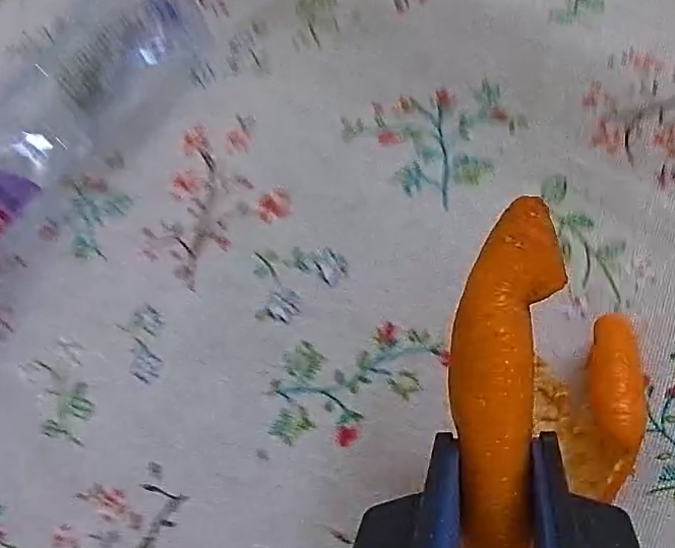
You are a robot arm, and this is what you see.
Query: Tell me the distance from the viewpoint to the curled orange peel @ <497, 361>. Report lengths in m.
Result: Roughly 0.116 metres
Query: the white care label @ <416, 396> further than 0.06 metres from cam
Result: No white care label in view, so I can't say.
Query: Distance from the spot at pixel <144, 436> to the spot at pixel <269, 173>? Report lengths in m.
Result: Roughly 0.096 metres
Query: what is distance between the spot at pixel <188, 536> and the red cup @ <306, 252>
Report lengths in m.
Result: I don't see the red cup anywhere in the frame.
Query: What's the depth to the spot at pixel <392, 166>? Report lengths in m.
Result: Roughly 0.205 metres
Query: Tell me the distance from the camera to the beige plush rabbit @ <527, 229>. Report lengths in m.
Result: This image doesn't seem to have a beige plush rabbit in it.
